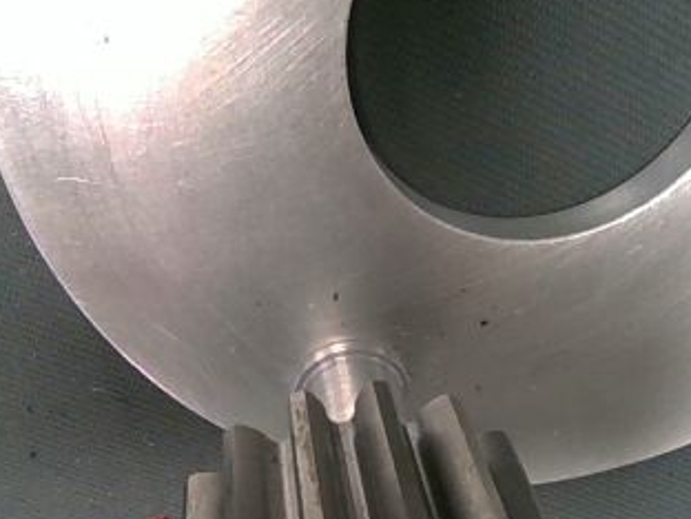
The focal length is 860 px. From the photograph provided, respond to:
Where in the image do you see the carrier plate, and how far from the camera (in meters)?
(162, 143), 0.107 meters

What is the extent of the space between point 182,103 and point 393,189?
2.9 cm

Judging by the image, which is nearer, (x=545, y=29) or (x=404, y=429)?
(x=404, y=429)

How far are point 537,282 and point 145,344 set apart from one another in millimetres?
55

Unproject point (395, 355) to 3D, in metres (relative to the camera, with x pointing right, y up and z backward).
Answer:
(0.007, -0.014, -0.124)

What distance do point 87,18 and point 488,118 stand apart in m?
0.052

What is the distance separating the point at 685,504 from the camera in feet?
0.498

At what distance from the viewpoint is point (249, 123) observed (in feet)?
0.352

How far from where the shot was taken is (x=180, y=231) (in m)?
0.112

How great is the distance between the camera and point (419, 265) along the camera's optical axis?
0.390ft

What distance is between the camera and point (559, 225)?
122mm

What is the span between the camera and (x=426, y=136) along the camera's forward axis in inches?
4.59

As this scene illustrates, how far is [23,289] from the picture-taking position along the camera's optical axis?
0.390 ft

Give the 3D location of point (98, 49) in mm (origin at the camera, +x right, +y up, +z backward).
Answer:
(-29, 24, -101)

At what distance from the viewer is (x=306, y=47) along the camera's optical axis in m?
0.105

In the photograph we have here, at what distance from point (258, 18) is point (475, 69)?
0.096ft

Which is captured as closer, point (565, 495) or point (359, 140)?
point (359, 140)

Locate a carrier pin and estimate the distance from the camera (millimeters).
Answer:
[339, 367], 121 millimeters

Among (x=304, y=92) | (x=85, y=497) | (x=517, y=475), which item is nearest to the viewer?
(x=517, y=475)
